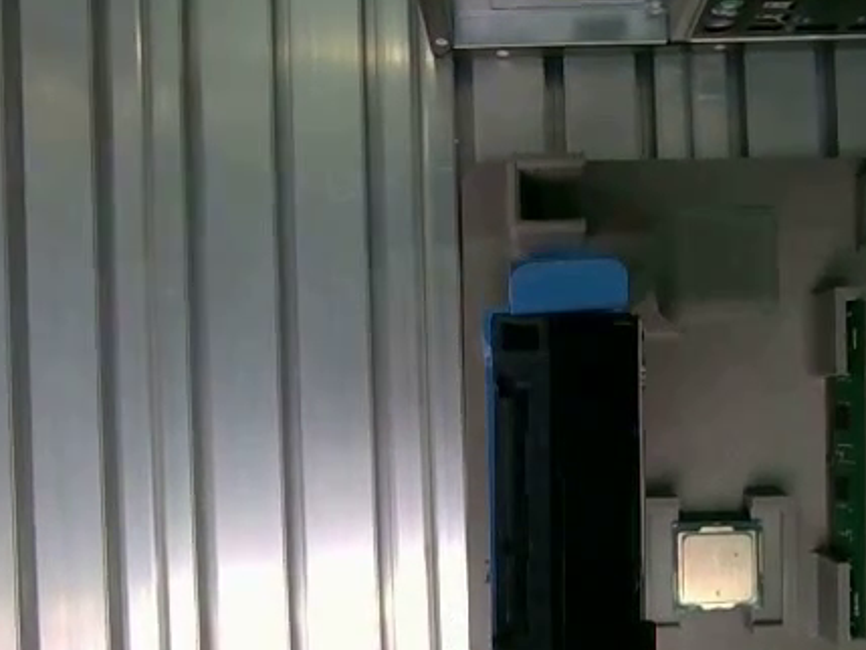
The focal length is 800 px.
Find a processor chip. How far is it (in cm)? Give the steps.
Location: (715, 570)
Edges: (716, 525), (716, 608)
Size in the image = 608 − 525 = 83 px
Physical size ≈ 3.4 cm
Distance from the camera = focal length × physical size ÷ size in the image = 800 × 3.4 ÷ 83 = 32.8 cm
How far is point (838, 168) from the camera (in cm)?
34.0
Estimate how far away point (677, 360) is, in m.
0.34
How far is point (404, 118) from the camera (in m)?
0.35
